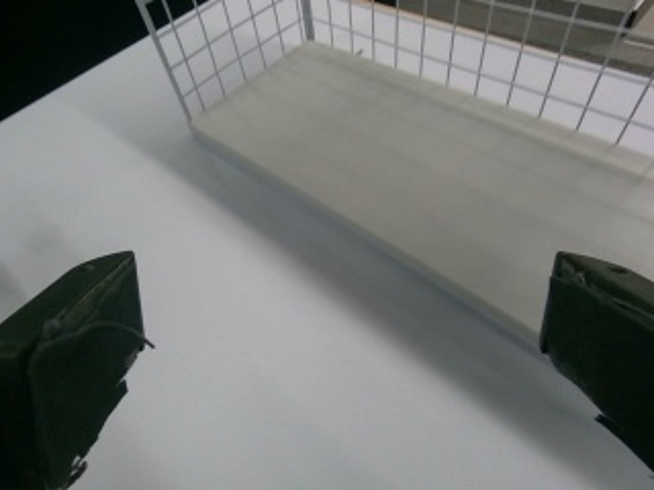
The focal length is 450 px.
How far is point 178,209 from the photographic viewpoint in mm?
332

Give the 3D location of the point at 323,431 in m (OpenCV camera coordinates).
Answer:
(-0.002, 0.096, 0.228)

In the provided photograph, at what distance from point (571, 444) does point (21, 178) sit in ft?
1.455

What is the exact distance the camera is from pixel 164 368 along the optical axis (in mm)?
258

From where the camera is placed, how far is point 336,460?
0.219m

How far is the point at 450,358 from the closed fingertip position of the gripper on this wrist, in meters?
0.154

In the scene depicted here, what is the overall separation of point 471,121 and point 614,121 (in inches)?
3.97

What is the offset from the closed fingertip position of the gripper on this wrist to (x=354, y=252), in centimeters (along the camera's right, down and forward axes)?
(1.5, -0.2, 17.8)

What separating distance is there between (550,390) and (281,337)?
0.470 feet

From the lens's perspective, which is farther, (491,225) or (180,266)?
(180,266)

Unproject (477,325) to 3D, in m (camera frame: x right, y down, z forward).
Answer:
(0.083, 0.045, 0.250)

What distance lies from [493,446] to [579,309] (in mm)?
160

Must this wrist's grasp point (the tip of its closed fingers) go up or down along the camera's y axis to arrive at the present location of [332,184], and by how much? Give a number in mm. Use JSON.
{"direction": "up", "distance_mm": 48}

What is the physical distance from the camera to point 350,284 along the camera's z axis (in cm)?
27.6

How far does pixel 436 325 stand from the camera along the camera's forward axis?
0.253m

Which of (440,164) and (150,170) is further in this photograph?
(150,170)

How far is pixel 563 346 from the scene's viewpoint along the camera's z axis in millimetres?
87

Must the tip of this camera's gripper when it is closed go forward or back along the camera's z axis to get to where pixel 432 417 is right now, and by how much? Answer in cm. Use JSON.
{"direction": "forward", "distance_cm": 11.3}

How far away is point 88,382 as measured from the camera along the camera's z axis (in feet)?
0.227

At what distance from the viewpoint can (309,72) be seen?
39.4 centimetres

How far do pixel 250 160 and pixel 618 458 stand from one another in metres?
0.278

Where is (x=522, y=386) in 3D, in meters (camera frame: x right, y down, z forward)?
(0.098, 0.072, 0.228)

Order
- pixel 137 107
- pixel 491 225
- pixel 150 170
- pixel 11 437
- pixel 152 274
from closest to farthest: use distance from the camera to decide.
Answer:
pixel 11 437 < pixel 491 225 < pixel 152 274 < pixel 150 170 < pixel 137 107

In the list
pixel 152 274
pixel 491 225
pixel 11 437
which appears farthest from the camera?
pixel 152 274

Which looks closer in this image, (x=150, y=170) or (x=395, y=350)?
(x=395, y=350)

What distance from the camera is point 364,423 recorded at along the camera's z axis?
8.96 inches
